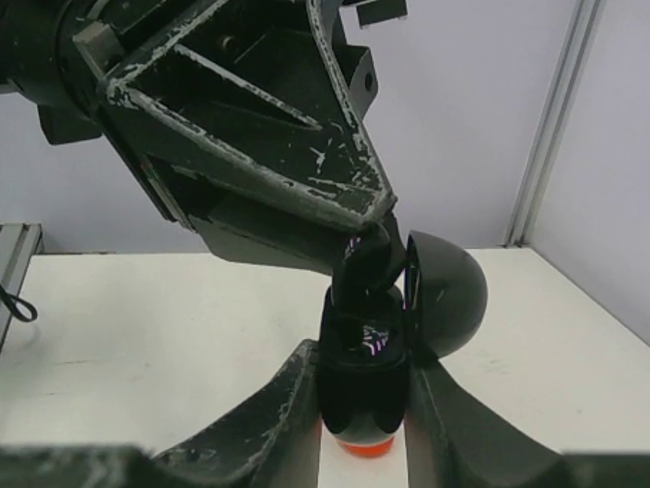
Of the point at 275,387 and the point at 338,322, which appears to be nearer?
the point at 275,387

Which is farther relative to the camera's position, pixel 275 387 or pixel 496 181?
pixel 496 181

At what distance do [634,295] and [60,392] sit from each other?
674 millimetres

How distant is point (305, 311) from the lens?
24.88 inches

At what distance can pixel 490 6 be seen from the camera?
764 mm

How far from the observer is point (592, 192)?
78.2 cm

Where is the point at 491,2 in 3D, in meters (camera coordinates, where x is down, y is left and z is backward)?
(-0.327, -0.227, -0.761)

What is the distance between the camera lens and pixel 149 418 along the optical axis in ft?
1.510

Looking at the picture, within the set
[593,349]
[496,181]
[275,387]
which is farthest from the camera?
[496,181]

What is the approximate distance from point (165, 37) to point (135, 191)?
0.628 metres

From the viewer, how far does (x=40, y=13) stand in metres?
0.227

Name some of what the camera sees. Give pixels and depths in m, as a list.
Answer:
- small black earbud [371, 262]: 0.133 m
- black charging case [365, 354]: 0.127 m

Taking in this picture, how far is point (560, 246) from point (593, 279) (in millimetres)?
87

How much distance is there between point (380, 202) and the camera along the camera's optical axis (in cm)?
13.1

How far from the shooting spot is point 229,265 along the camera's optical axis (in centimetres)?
70.8

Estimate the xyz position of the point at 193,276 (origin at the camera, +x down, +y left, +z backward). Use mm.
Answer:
(40, 154, -673)

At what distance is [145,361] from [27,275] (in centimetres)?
20.9

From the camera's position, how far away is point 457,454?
71mm
